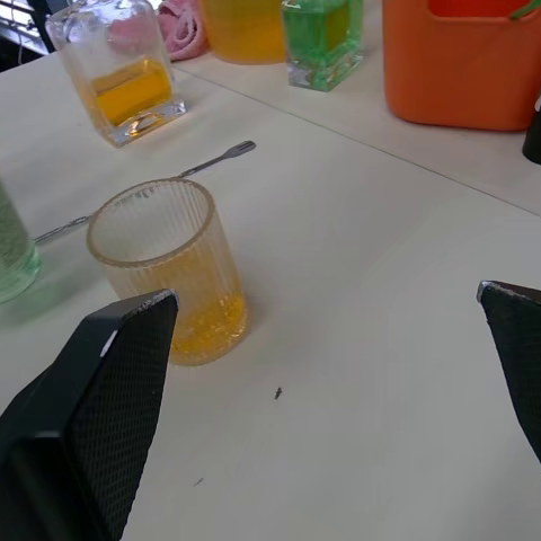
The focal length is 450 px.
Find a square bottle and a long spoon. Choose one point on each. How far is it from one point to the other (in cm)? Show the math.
Square bottle: pixel (120, 70), depth ≈ 43.0 cm
Long spoon: pixel (237, 150), depth ≈ 43.3 cm
Gap across the image ≈ 13.9 cm
Depth gap = 43.3 - 43.0 = 0.3 cm
Distance = √(gap across the image² + depth gap²) = √(13.9² + 0.3²) = 13.9 cm
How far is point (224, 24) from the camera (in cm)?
54.3
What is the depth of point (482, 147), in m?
0.389
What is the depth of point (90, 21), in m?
0.410
